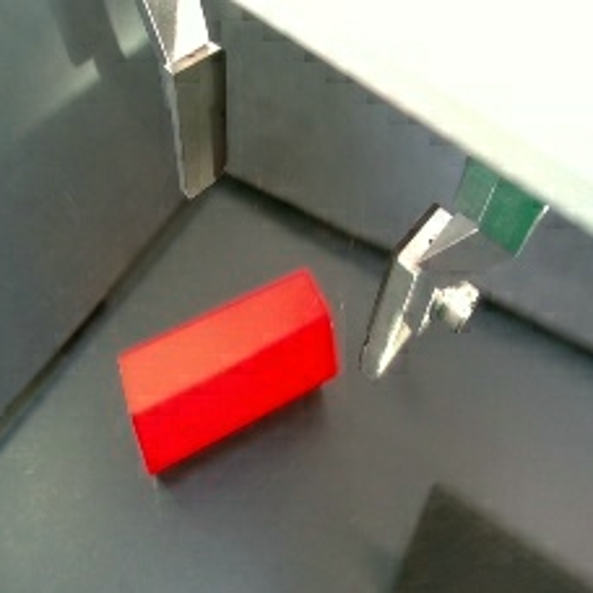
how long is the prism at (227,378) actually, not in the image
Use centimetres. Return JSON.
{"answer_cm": 10.1}
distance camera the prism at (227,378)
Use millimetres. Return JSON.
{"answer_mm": 188}
